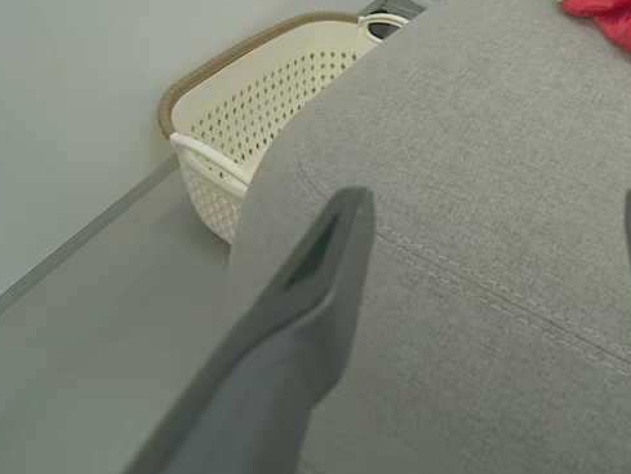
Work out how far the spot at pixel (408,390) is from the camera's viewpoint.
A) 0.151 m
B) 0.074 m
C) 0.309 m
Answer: C)
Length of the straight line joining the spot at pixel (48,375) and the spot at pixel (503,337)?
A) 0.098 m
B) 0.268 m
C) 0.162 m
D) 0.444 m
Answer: D)
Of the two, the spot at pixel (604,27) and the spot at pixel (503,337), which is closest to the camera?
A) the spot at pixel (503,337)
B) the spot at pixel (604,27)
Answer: A)
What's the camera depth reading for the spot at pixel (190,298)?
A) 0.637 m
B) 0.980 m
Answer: A)
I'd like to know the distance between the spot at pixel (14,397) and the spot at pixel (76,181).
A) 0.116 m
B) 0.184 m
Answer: B)
